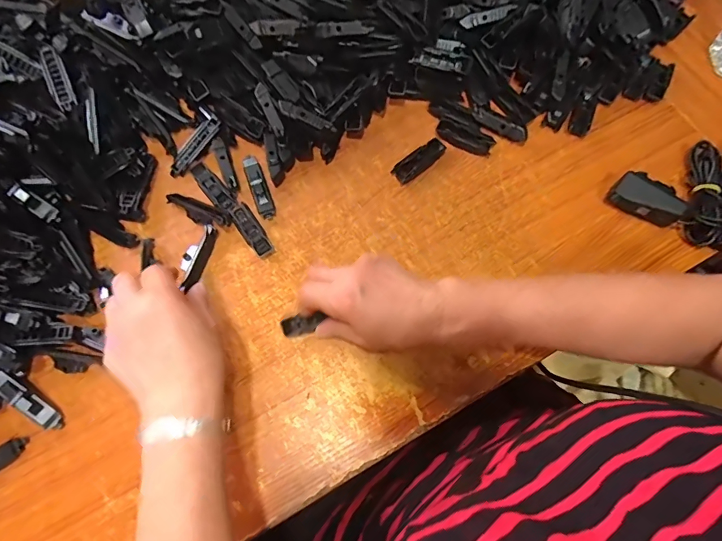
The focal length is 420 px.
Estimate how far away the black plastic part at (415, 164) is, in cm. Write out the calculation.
Endpoints: (396, 179), (443, 143)
Real size ≈ 6.6 cm
Apparent size = √((443 - 396)² + (179 - 143)²) = 59 px
Distance = focal length · real size / apparent size = 420 · 6.6 / 59 = 47.0 cm
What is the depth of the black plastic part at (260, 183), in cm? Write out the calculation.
Endpoints: (248, 155), (269, 219)
Real size ≈ 7.3 cm
Apparent size = √((269 - 248)² + (219 - 155)²) = 67 px
Distance = focal length · real size / apparent size = 420 · 7.3 / 67 = 45.8 cm
